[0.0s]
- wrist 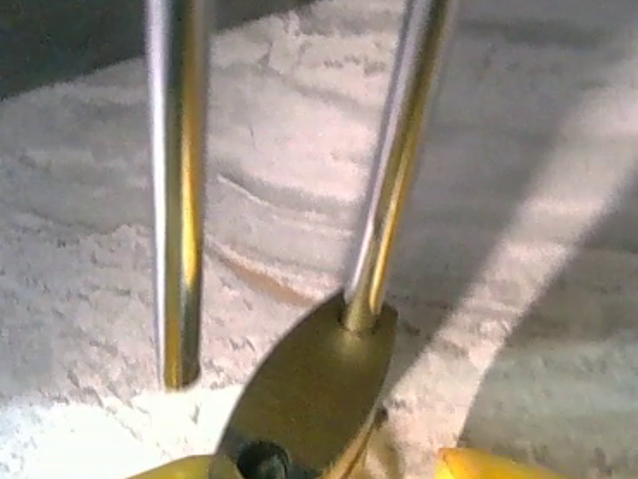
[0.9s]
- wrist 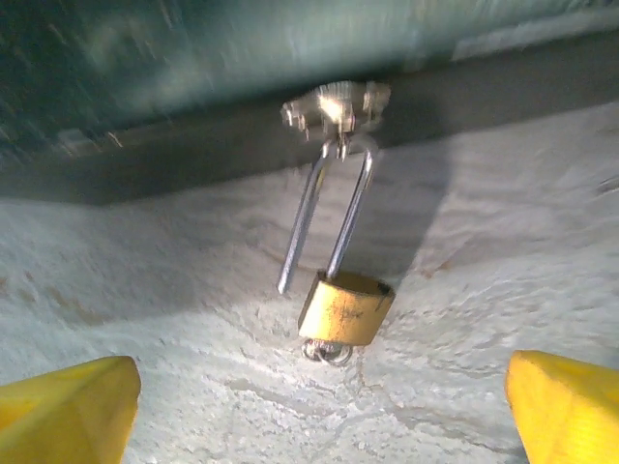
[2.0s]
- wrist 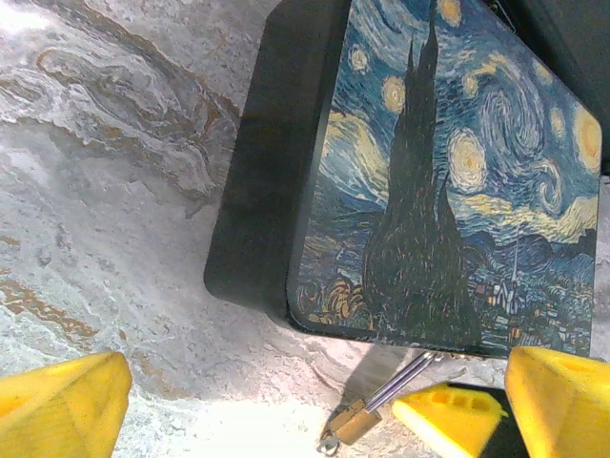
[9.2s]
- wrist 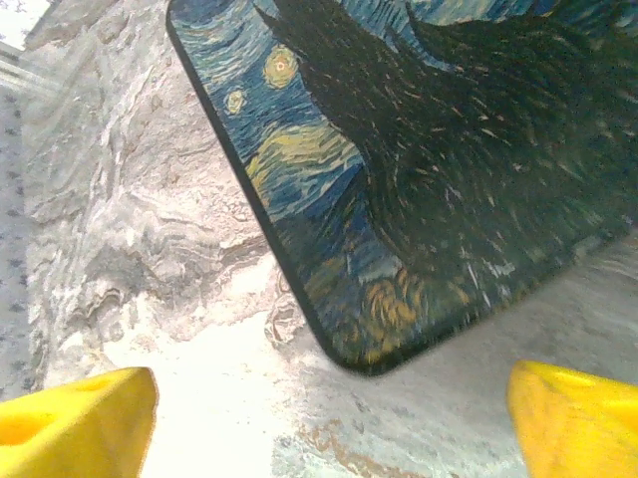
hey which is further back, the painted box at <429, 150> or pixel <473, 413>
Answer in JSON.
{"value": "pixel <473, 413>"}
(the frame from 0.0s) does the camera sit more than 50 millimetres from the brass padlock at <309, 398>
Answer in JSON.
{"value": true}
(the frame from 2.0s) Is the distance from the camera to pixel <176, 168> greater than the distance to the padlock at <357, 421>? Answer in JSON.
{"value": false}
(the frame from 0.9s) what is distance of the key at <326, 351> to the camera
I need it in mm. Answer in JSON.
{"value_mm": 154}
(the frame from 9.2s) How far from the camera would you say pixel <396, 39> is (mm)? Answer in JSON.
{"value_mm": 108}
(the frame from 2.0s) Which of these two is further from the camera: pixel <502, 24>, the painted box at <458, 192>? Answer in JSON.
{"value": "pixel <502, 24>"}
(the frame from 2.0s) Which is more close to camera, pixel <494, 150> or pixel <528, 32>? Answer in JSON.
{"value": "pixel <494, 150>"}
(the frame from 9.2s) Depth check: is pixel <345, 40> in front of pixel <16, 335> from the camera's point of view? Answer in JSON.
{"value": true}
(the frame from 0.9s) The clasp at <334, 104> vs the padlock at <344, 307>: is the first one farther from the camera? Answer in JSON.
{"value": false}
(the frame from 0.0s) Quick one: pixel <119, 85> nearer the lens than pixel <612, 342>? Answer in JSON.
{"value": false}
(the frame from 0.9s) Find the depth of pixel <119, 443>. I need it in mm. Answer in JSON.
{"value_mm": 86}
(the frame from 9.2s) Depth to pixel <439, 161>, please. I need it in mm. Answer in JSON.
{"value_mm": 98}
